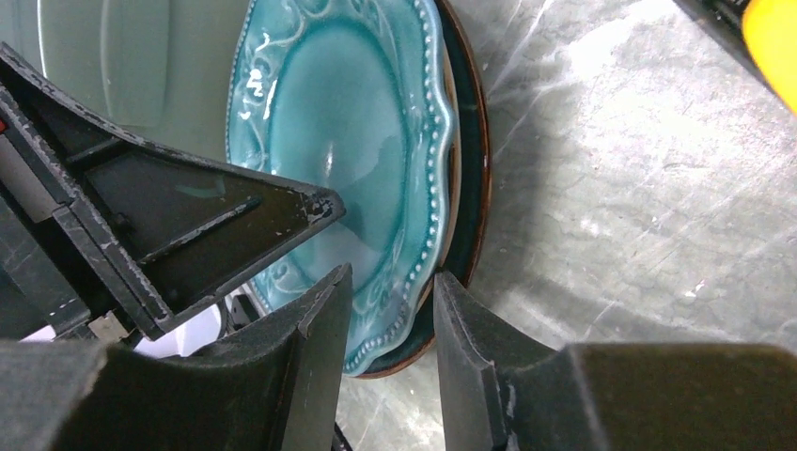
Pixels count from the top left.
The distance from the fingertips to the teal plate @ (341, 116) is 9 cm.
